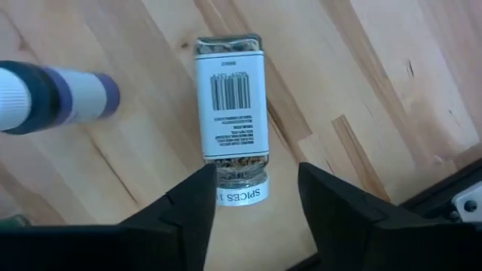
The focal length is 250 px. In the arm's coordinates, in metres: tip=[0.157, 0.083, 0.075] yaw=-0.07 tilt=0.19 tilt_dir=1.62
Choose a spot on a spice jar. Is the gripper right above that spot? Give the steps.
Spice jar: pixel (231, 128)
Where the gripper would land: (258, 151)
Gap right in the picture ≈ -0.017 m
Gap up in the picture ≈ 0.014 m
Picture right, in the arm's axes = (cos(yaw), sin(yaw)) = (cos(-0.07), sin(-0.07)) = (0.998, -0.070)
Picture up, in the arm's axes = (-sin(yaw), cos(yaw)) = (0.070, 0.998)
Move = gap right × picture right + gap up × picture up = -0.017 × (0.998, -0.070) + 0.014 × (0.070, 0.998) = (-0.016, 0.015) m
Target = tip + move = (0.157, 0.083) + (-0.016, 0.015) = (0.141, 0.098) m
Length of the move = √((-0.016)² + 0.015²) = 0.022 m
Lined up (within 0.02 m)? 0.022 ≥ 0.02, so no
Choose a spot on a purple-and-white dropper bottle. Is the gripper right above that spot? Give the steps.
Purple-and-white dropper bottle: pixel (56, 96)
Where the gripper would land: (258, 151)
Gap right in the picture ≈ -0.103 m
Gap up in the picture ≈ 0.034 m
Picture right, in the arm's axes = (cos(yaw), sin(yaw)) = (cos(-0.07), sin(-0.07)) = (0.998, -0.070)
Picture up, in the arm's axes = (-sin(yaw), cos(yaw)) = (0.070, 0.998)
Move = gap right × picture right + gap up × picture up = -0.103 × (0.998, -0.070) + 0.034 × (0.070, 0.998) = (-0.100, 0.041) m
Target = tip + move = (0.157, 0.083) + (-0.100, 0.041) = (0.057, 0.124) m
Length of the move = √((-0.100)² + 0.041²) = 0.108 m
Lined up (within 0.02 m)? 0.108 ≥ 0.02, so no
